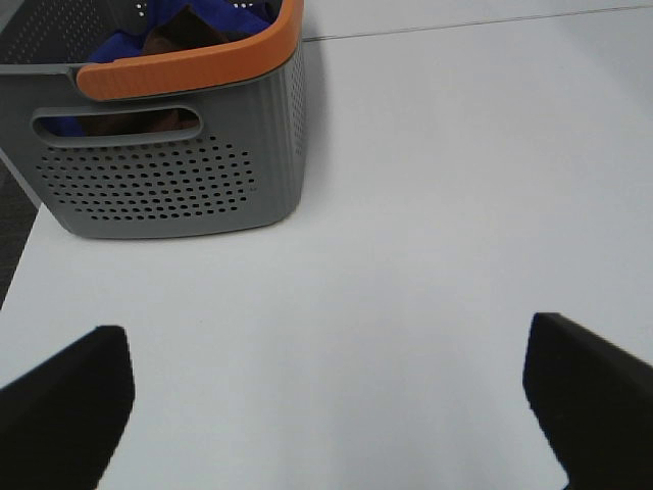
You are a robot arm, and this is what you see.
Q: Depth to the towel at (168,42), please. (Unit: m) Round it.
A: 0.53 m
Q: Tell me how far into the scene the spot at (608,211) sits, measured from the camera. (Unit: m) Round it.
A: 0.47 m
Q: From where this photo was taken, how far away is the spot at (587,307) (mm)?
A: 404 mm
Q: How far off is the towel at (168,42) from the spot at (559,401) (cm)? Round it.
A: 52 cm
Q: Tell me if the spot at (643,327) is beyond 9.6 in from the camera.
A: Yes
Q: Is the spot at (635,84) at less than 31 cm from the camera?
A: No
